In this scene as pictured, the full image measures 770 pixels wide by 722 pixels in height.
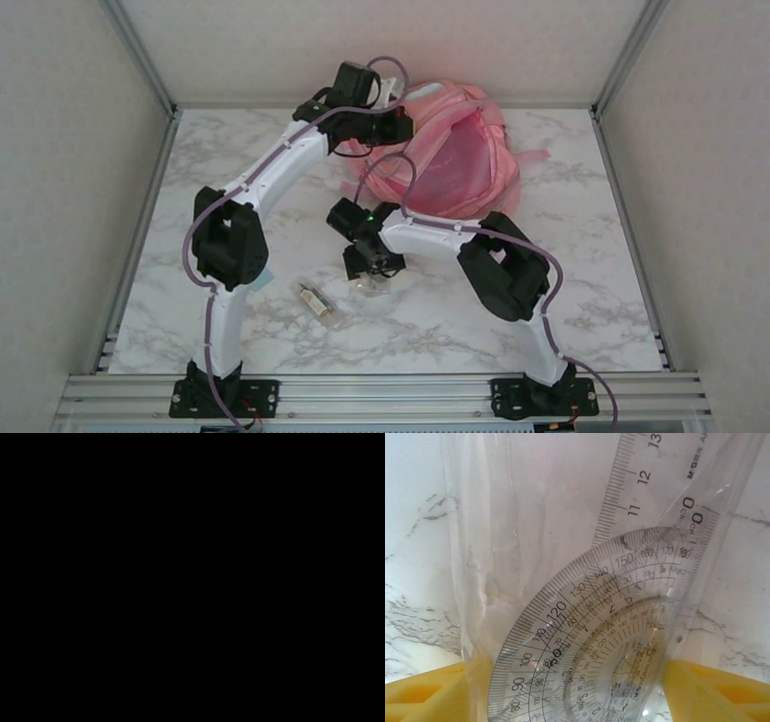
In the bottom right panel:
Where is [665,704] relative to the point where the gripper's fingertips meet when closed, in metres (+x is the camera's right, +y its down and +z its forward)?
(0.035, 0.015, 0.002)

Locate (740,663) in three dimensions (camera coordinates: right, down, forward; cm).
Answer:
(6.2, 3.2, 9.0)

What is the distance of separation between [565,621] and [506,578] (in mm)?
25

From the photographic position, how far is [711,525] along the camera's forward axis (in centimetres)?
7.7

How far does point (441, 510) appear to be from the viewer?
0.08m

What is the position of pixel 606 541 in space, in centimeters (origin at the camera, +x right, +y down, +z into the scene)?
(1.0, -1.3, 7.8)

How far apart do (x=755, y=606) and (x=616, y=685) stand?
0.189ft

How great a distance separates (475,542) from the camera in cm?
8.0

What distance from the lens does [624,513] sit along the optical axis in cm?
7.6

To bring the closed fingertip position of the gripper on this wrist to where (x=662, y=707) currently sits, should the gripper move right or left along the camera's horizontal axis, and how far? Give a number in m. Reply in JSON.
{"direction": "right", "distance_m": 0.034}

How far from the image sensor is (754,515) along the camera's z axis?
0.08m

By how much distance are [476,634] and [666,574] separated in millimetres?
71

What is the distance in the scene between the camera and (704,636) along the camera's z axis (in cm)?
8.7

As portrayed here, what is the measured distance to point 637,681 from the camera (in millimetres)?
88

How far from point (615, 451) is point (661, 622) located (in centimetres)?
5.8

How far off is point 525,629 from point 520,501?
4.1 cm

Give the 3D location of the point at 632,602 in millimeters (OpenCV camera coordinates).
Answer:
(18, 8, 78)

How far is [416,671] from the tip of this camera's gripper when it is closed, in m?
0.06

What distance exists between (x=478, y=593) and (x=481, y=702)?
0.127ft

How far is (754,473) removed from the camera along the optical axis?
7.3 cm

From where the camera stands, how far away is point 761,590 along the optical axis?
8.2 cm
